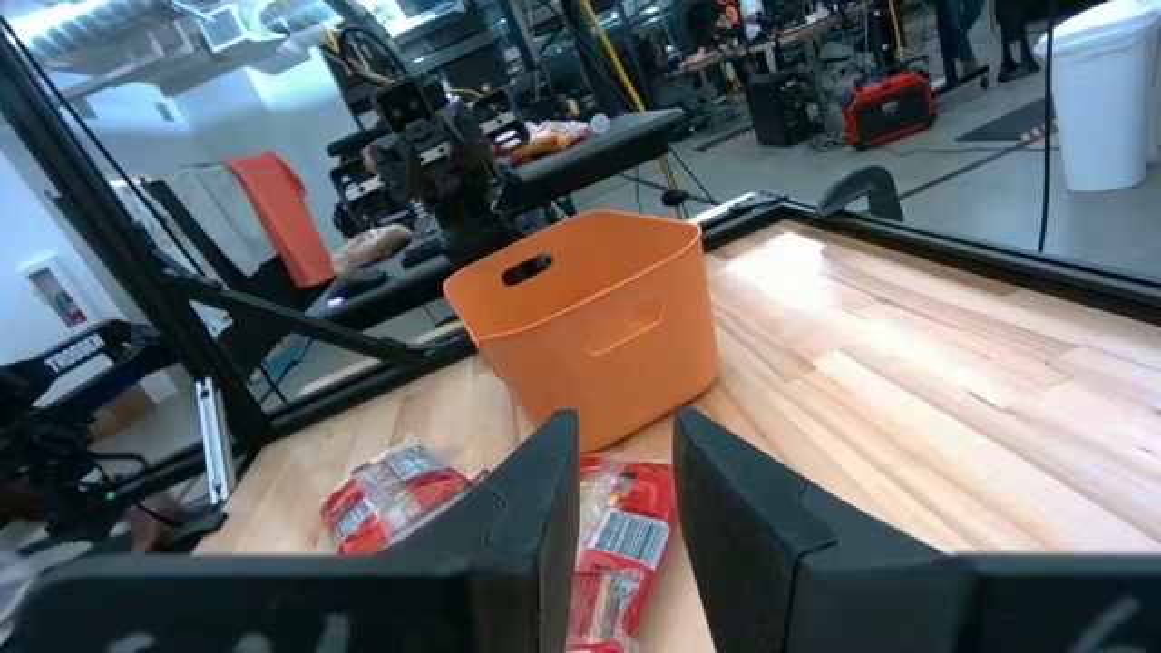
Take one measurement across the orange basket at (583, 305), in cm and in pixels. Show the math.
Real span ≈ 16.4 cm
Opposite edges: (500, 376), (702, 264)
Span in pixels = √((702 − 500)² + (376 − 264)²) = 231 px
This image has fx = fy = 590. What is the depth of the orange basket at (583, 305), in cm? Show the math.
Depth = focal length × real span / span in pixels = 590 × 16.4 / 231 = 41.9 cm
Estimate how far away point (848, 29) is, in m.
4.40
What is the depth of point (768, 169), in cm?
430.3
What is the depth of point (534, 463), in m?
0.08
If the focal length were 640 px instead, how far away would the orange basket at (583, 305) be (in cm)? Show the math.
Depth = focal length × real span / span in pixels = 640 × 16.4 / 231 = 45.4 cm
